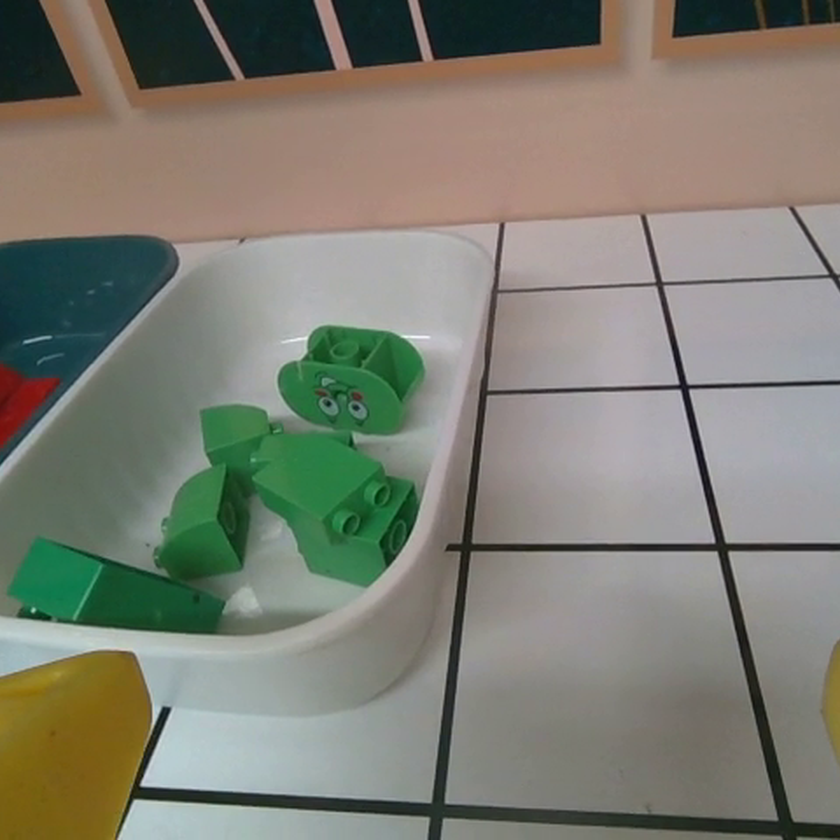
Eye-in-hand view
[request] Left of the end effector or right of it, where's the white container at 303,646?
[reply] Left
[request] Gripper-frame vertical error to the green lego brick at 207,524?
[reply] 7.6 cm down
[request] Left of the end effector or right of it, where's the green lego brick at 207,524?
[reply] Left
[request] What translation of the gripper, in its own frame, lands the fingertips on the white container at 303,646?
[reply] 4.5 cm left / 6.0 cm down / 6.8 cm forward
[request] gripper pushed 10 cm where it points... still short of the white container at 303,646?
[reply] No
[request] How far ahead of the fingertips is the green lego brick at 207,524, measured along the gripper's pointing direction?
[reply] 14.8 cm
